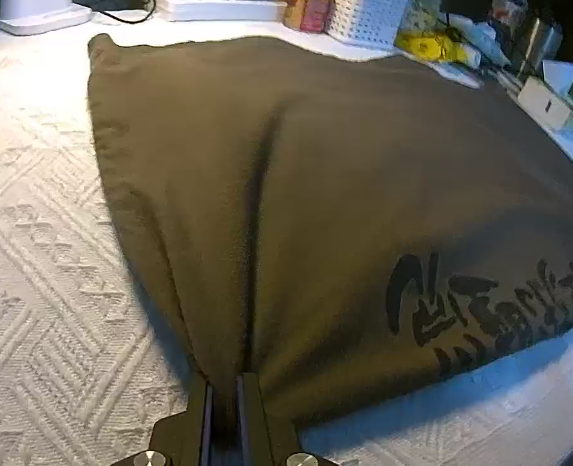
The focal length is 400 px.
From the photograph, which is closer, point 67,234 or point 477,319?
point 67,234

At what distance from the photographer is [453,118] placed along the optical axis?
14.03 inches

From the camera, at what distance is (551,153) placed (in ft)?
1.32

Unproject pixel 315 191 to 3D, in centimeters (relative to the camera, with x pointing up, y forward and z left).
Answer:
(2.2, 20.7, -1.6)

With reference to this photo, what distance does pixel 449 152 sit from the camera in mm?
296

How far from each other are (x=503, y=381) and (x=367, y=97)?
9.78 inches

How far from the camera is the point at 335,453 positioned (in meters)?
0.12

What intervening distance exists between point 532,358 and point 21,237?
0.27m

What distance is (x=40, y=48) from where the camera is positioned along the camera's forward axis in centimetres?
29.8

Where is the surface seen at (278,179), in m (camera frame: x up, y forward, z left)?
(0.028, 0.204, 0.004)

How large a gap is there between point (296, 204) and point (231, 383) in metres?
0.10

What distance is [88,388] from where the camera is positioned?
114 mm

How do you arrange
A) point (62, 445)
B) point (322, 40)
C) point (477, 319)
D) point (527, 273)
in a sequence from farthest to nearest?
point (322, 40), point (527, 273), point (477, 319), point (62, 445)

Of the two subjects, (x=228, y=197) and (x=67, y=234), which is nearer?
(x=67, y=234)

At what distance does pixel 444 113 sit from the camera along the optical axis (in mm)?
356

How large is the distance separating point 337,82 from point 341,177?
151 millimetres

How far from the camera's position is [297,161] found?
0.726 ft

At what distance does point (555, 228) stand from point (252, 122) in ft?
0.84

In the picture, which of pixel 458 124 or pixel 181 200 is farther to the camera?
pixel 458 124

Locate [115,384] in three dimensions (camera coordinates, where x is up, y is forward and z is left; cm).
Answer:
(-5.1, 11.9, 5.8)

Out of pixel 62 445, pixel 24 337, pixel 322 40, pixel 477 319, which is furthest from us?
pixel 322 40

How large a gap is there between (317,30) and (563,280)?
0.42m

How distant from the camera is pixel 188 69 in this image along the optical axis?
10.76 inches
